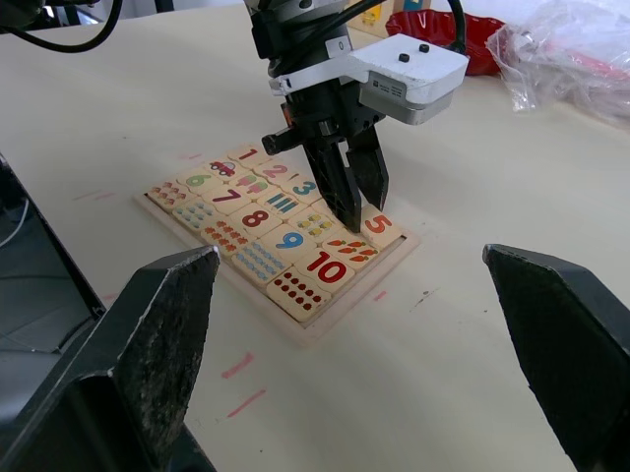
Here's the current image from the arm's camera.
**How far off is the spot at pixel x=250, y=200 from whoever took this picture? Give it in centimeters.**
It's about 31.5cm away.

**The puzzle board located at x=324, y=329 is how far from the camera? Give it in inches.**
About 9.1in from the camera.

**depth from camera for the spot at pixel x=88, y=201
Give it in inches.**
I'd estimate 12.3in.

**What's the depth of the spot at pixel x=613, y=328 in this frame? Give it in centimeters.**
The camera is 6.0cm from the spot at pixel x=613, y=328.

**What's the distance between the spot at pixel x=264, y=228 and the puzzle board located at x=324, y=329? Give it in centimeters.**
approx 9.6cm

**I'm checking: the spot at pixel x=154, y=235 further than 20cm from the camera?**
yep

